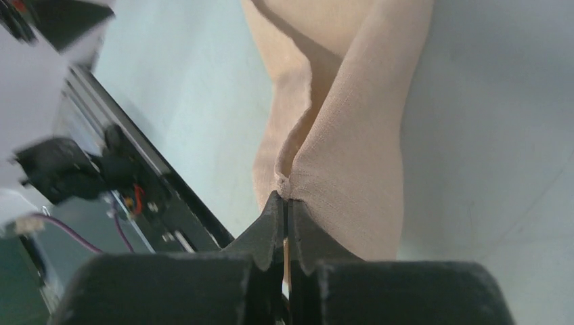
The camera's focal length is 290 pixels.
farther from viewpoint pixel (270, 256) vs pixel (208, 231): Pixel (208, 231)
depth of pixel (261, 246): 3 inches
foreground pick, pixel (87, 28) vs pixel (537, 198): Pixel (537, 198)
camera depth of pixel (74, 54): 24 inches
